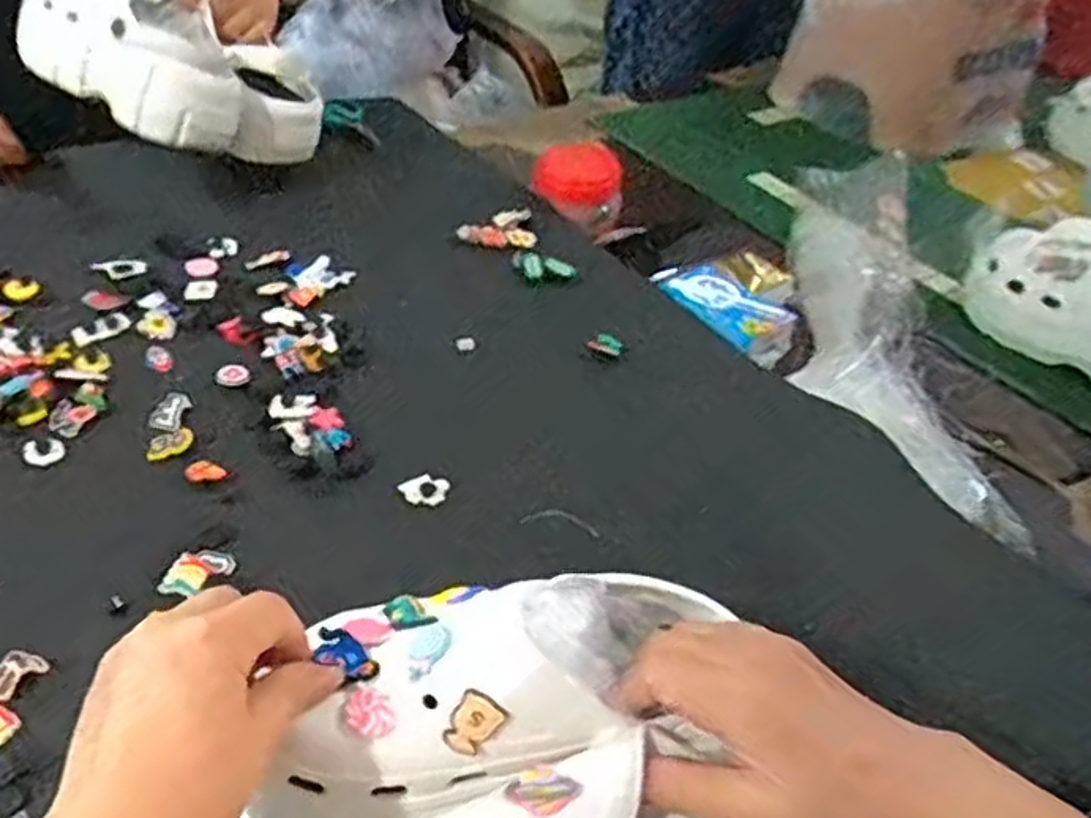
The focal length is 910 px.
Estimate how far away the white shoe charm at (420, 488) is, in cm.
59.8
